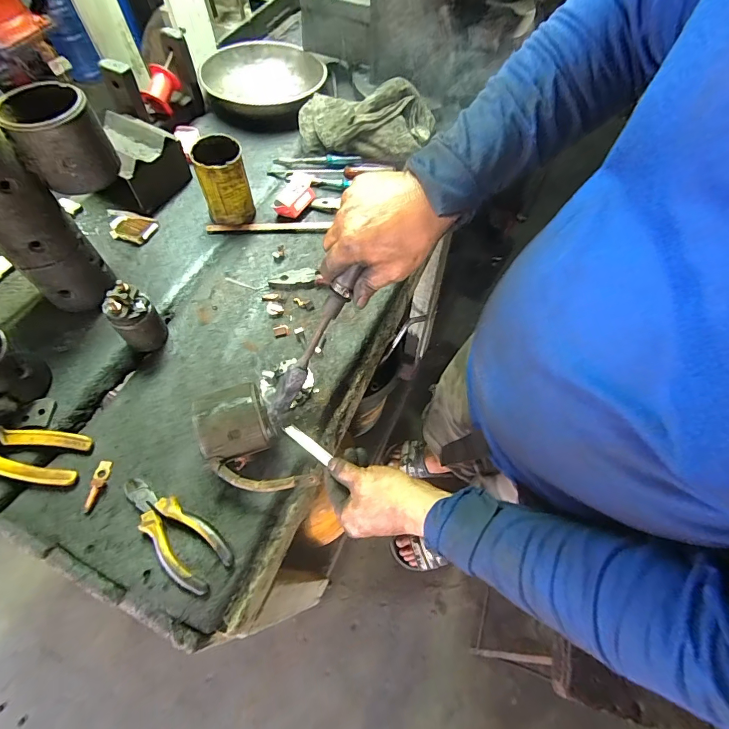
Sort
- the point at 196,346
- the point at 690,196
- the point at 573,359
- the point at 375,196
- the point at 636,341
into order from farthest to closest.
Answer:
the point at 196,346
the point at 375,196
the point at 573,359
the point at 636,341
the point at 690,196

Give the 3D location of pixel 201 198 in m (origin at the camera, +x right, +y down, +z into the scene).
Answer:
(-0.287, -0.292, 0.687)

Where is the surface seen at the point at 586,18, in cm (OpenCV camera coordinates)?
(17.9, -27.9, 31.4)

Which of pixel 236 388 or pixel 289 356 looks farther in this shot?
pixel 289 356

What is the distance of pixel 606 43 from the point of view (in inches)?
12.13

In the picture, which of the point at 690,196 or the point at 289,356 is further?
the point at 289,356

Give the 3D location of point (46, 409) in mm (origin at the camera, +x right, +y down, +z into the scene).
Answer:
(-400, 56, 490)

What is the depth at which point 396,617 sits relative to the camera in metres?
1.093

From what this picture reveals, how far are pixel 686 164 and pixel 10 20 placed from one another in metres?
1.041

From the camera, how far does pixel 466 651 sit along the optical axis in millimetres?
1061

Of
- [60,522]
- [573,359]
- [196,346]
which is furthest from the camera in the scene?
[196,346]

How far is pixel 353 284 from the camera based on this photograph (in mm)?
402

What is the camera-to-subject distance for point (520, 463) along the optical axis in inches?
14.27

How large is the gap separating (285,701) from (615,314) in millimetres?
1227

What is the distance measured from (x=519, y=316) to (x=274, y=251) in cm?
44.1

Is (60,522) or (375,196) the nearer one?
(375,196)

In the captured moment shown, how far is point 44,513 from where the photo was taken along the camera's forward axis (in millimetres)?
439

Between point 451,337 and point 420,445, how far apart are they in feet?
1.604

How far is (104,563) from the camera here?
41.8cm

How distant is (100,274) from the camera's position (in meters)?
0.544

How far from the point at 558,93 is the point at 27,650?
161.5cm

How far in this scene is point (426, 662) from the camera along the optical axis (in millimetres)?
1053

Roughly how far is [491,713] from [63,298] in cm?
132.3
